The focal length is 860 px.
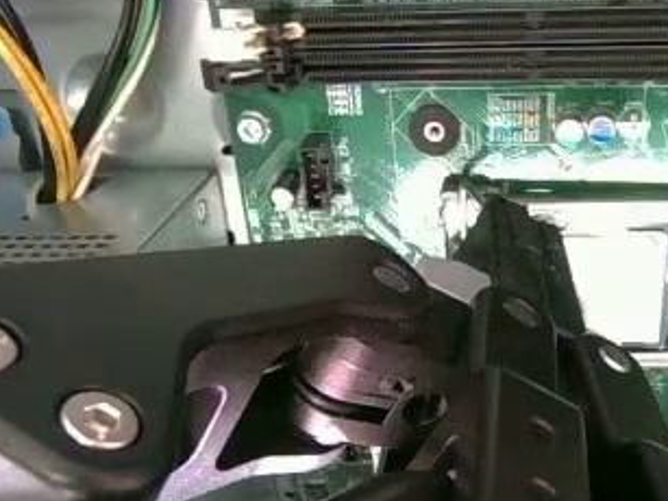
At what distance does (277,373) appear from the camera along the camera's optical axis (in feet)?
0.377

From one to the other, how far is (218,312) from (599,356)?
0.198 ft

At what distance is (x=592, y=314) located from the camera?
207 mm

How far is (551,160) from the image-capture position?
0.653 ft

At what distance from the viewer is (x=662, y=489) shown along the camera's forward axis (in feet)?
0.294

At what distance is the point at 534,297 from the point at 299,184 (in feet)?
0.310

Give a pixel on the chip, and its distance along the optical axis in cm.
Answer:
(645,277), 20.1 cm

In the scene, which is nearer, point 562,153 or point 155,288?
point 155,288

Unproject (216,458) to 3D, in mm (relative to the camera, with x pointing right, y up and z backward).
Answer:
(-14, -25, -103)

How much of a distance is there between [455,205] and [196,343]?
127 millimetres

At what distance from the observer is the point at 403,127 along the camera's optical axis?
205 mm

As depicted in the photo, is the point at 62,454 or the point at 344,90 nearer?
the point at 62,454

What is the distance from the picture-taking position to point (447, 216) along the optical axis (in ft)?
0.684

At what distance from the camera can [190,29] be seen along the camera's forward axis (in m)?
0.215

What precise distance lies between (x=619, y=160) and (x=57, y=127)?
12.5 centimetres

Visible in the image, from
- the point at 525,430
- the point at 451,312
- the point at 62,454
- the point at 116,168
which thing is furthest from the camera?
the point at 116,168

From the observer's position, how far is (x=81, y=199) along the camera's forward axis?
0.725 feet

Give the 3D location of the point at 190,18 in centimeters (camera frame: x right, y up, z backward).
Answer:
(-3.3, 5.5, -21.4)
